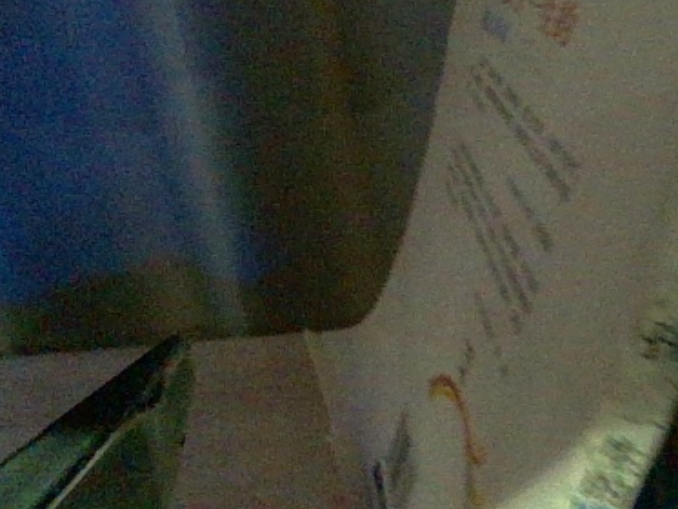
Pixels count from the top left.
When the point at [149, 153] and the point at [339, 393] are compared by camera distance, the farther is the point at [149, 153].
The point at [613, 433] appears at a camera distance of 0.09 meters.
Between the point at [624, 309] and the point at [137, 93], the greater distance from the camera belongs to the point at [137, 93].
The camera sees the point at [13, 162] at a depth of 0.37 meters.
